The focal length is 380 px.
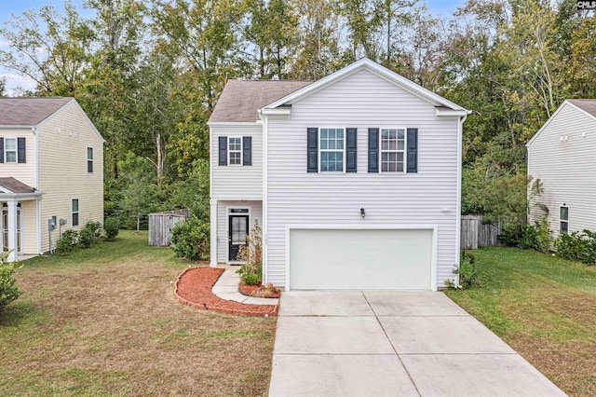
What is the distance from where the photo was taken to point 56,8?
28.6 meters

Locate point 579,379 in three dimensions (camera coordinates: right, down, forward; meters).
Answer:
(4.45, 2.86, 6.05)

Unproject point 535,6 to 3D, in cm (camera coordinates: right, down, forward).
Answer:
(1436, -1160, 2322)

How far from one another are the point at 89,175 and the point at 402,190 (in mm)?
16361

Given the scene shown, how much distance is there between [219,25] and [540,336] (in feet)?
91.5

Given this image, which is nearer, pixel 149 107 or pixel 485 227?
pixel 485 227

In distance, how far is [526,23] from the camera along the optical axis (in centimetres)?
2317

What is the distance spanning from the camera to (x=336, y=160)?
1096 cm

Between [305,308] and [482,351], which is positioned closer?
[482,351]

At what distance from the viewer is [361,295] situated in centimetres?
1057

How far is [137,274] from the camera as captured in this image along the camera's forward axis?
12781mm

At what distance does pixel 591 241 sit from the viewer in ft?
47.5

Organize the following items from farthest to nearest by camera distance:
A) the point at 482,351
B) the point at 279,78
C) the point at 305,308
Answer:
1. the point at 279,78
2. the point at 305,308
3. the point at 482,351

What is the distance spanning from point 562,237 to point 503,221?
3127 mm

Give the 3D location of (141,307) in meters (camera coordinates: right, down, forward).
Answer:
(-3.86, 2.67, 9.43)

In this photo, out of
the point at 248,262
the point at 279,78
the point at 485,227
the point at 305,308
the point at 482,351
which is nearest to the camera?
the point at 482,351

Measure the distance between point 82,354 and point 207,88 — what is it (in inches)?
964

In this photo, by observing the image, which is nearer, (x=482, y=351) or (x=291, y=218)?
(x=482, y=351)

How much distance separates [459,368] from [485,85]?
89.2 ft

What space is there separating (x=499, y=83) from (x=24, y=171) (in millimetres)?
28946

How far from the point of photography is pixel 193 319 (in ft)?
28.0

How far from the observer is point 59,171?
17.0m

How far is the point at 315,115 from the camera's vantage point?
1094 cm
